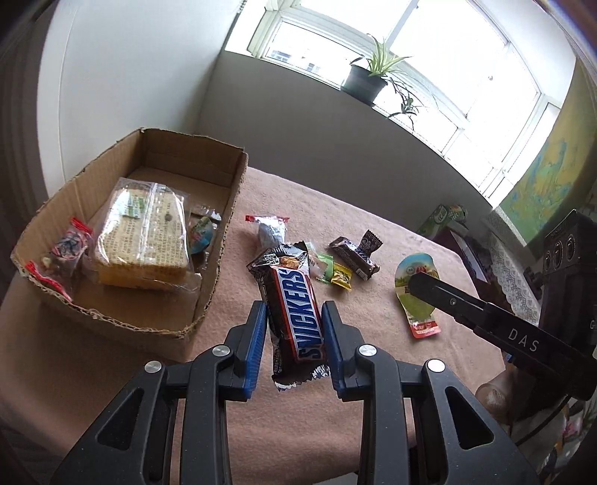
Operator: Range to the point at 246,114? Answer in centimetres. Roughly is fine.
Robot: approximately 68 cm
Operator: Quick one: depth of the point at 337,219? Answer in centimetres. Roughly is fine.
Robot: approximately 38 cm
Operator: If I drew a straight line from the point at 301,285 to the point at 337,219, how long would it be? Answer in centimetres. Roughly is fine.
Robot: approximately 28 cm
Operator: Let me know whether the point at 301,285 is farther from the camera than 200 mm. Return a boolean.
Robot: false
